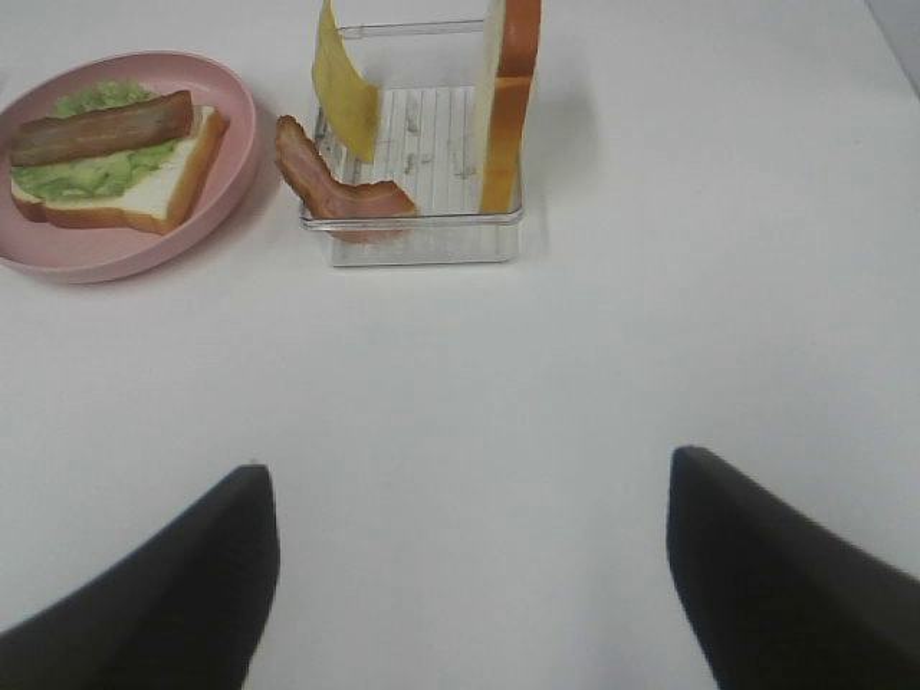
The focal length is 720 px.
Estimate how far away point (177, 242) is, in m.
0.451
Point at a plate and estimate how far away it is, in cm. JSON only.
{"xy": [62, 255], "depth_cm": 47.2}
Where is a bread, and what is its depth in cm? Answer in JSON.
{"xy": [493, 118], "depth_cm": 40.0}
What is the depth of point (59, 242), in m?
0.480
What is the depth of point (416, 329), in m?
0.425
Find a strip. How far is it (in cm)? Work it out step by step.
Pixel: (49, 140)
Endpoints: (12, 148), (193, 112)
Apparent size = √((193 − 12)² + (148 − 112)²) = 185 px
True size ≈ 12.4 cm
Distance = focal length × true size / apparent size = 720 × 12.4 / 185 = 48.3 cm
